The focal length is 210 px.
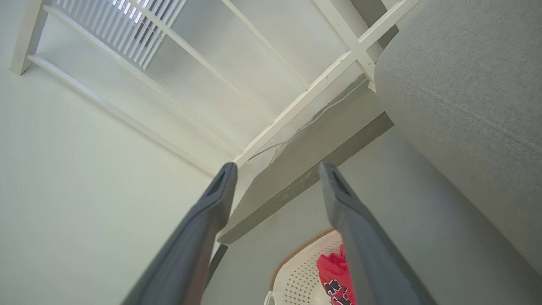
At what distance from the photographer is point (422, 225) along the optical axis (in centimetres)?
46.9

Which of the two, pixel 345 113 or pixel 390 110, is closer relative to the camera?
pixel 390 110

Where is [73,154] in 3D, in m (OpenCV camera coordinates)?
(-0.781, 0.010, 0.788)

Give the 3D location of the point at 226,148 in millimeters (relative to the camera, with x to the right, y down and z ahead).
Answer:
(-234, -22, 1081)

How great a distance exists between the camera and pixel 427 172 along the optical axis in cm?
53.0

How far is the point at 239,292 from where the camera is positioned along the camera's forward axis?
0.81 metres

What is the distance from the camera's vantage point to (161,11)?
73.5 centimetres

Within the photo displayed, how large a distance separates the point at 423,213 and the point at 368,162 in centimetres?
24.6

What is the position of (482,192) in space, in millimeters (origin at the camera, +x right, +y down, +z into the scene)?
(254, 48, 239)

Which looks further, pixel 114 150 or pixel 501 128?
pixel 114 150

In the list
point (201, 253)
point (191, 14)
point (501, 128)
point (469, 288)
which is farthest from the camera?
point (191, 14)

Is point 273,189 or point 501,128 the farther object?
point 273,189

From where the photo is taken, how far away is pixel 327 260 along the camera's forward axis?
476 mm

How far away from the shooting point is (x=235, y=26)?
2.903ft

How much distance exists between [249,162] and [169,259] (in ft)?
3.56

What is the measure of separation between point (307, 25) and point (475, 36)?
0.78 metres

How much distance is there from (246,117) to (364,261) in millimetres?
1086

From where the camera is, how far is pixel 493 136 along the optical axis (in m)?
0.20

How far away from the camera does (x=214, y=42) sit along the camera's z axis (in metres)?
0.92

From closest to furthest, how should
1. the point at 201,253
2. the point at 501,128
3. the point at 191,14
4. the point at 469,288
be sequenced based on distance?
the point at 201,253 < the point at 501,128 < the point at 469,288 < the point at 191,14

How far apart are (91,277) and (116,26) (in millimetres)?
993

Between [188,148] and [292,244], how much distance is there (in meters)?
0.64

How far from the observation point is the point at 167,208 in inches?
36.83
